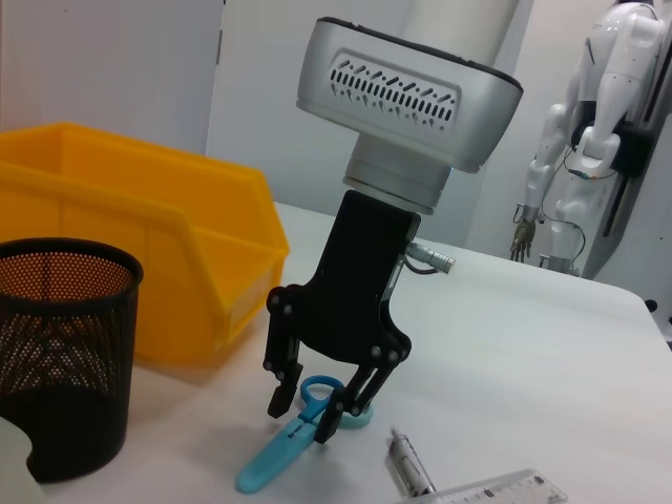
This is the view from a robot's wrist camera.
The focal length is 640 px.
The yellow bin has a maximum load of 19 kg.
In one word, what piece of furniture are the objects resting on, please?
Table
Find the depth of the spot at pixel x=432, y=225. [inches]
36.3
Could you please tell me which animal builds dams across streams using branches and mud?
Beavers build dams across streams using branches and mud.
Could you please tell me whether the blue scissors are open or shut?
They are shut.
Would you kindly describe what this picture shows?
A black robotic gripper is positioned over a pair of blue scissors on a white table, with a yellow bin, a black mesh cup, a pen and a ruler nearby.
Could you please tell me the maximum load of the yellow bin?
The yellow bin has a maximum load of 19 kg.
